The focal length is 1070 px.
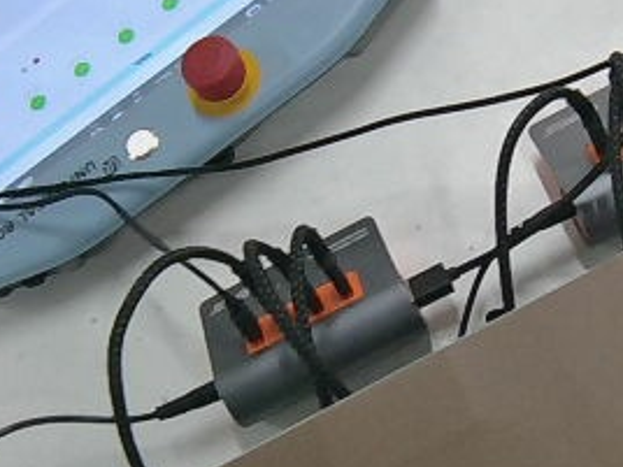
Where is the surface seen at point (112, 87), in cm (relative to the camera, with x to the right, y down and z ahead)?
(-9.8, -7.3, 56.6)

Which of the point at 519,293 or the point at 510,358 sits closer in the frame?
the point at 510,358

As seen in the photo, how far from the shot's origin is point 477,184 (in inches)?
20.08

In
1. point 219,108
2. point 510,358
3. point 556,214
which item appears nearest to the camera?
point 510,358

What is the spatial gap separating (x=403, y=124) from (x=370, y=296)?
10.8cm

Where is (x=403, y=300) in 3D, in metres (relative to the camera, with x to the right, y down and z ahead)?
(0.039, 0.029, 0.463)

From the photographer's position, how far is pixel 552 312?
36.2cm

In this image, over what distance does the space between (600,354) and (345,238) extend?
0.574 ft

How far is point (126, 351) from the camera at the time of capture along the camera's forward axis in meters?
0.534

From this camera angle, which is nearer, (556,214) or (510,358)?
(510,358)

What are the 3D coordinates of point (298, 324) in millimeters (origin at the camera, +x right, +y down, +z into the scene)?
(-5, 34, 410)

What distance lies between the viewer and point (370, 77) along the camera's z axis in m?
0.554

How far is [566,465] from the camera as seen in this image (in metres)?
0.339

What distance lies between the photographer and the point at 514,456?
346 millimetres

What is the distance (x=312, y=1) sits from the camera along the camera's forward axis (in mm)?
545

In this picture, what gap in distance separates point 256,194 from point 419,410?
0.210m

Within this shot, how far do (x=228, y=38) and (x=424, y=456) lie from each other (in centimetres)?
27.1

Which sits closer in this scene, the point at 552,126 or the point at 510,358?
the point at 510,358

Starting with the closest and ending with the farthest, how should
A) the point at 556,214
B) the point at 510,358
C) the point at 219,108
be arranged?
the point at 510,358 → the point at 556,214 → the point at 219,108

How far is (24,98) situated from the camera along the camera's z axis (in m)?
0.583

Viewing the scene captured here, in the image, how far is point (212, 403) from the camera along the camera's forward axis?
19.02 inches

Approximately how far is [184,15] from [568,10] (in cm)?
19.4

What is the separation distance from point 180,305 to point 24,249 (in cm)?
7.8
